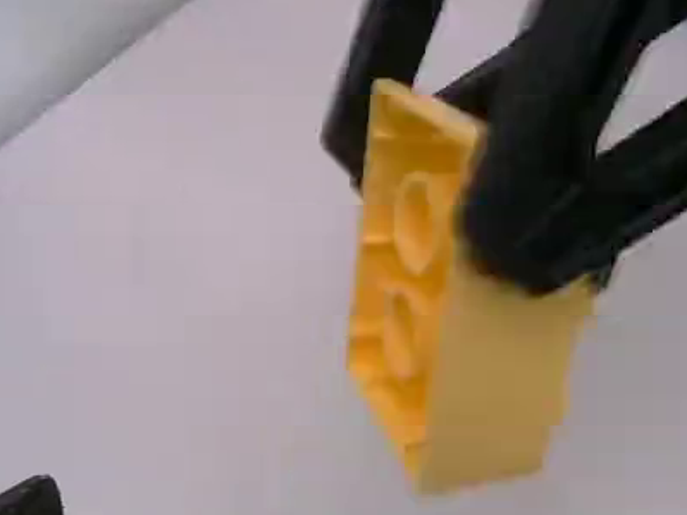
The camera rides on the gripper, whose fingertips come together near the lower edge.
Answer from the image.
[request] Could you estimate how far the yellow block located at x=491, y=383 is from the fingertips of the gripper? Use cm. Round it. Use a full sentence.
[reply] The Euclidean distance from the gripper fingertips to the yellow block is 3 centimeters.
